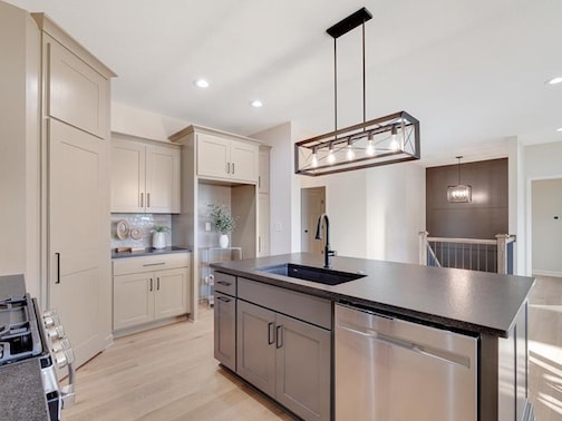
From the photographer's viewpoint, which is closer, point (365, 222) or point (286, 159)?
point (286, 159)

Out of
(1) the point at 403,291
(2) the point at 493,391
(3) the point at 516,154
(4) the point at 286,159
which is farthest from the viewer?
(3) the point at 516,154

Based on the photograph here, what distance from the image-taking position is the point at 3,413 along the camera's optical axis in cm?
50

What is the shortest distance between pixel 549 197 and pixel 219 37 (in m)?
7.81

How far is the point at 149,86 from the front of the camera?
125 inches

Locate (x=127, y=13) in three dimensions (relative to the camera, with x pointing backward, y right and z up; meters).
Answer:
(-2.09, -1.07, 1.37)

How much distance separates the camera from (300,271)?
238 cm

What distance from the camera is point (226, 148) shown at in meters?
3.97

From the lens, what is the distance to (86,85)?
8.32ft

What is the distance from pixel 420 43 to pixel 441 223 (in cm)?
620

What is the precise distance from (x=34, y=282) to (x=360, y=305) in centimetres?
223

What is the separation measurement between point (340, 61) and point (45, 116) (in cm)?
243

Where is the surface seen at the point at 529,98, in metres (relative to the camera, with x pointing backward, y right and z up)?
(-3.54, 2.91, 1.31)

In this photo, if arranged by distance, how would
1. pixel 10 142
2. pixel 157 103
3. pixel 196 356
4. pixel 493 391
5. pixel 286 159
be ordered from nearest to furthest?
pixel 493 391, pixel 10 142, pixel 196 356, pixel 157 103, pixel 286 159

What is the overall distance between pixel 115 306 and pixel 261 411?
2.00m

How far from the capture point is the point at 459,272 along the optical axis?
205cm

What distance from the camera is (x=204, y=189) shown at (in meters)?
4.34

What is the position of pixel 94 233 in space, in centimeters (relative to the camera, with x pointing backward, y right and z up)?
(-258, -166, -21)

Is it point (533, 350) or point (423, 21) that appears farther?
point (533, 350)

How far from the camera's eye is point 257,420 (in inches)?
71.4

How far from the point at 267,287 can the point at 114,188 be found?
2416mm

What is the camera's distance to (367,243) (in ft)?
17.9

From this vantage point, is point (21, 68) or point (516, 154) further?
point (516, 154)
